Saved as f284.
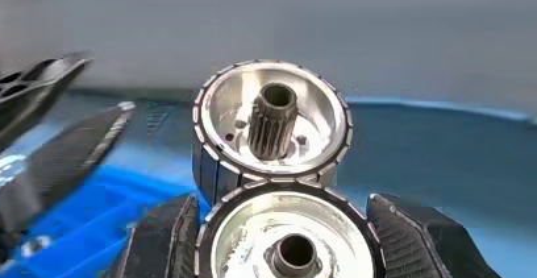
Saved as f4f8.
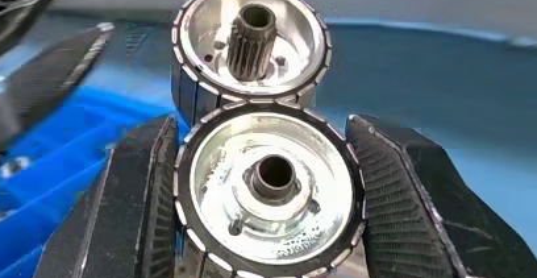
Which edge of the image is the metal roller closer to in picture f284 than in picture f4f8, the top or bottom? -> Bottom
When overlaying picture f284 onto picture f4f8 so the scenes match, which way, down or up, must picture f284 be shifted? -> Up
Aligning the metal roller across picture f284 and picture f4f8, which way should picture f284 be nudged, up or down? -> Up
